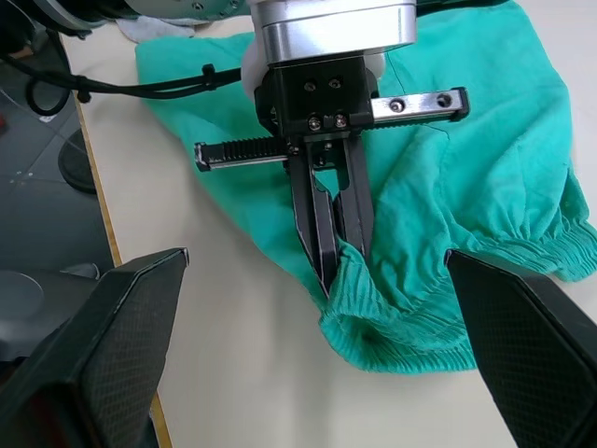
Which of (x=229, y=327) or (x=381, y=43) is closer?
(x=381, y=43)

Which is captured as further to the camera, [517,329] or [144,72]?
[144,72]

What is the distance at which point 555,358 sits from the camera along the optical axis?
0.06 metres

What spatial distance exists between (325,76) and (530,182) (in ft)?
0.52

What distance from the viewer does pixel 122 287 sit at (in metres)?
0.07

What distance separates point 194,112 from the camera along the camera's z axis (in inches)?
11.33

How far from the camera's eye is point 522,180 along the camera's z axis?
0.22 m

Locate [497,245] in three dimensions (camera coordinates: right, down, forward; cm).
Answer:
(10.9, 1.3, 19.8)

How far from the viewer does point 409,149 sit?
23.0 cm

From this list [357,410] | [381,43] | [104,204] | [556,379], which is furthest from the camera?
[104,204]

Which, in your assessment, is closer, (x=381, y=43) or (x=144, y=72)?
(x=381, y=43)

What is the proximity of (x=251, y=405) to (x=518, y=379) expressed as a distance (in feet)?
0.50

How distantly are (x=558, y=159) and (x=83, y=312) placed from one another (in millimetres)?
272

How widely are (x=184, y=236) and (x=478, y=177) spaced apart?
0.19 m

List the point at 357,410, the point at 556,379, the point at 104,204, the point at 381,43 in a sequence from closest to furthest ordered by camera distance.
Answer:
the point at 556,379, the point at 381,43, the point at 357,410, the point at 104,204

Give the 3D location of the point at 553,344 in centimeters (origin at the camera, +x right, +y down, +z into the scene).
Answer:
(4.3, 2.1, 6.1)

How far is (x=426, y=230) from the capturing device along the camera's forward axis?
19.2cm

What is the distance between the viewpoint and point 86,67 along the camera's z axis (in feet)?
1.13

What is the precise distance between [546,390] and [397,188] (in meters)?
0.16

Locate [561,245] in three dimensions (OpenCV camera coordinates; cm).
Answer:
(14.7, 1.3, 20.2)

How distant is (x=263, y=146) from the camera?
17.4 centimetres

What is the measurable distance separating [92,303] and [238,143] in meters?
0.12

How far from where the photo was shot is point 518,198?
0.21 metres
